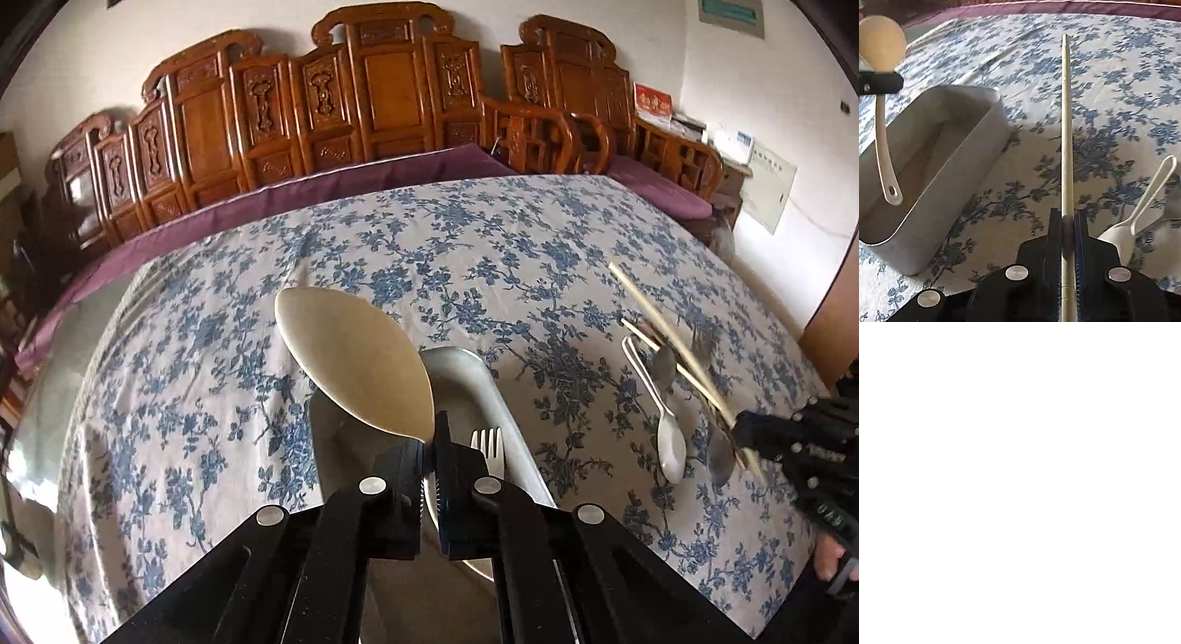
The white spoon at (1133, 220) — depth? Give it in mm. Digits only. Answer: 213
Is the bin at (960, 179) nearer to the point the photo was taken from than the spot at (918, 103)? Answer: yes
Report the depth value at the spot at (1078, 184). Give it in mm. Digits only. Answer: 255
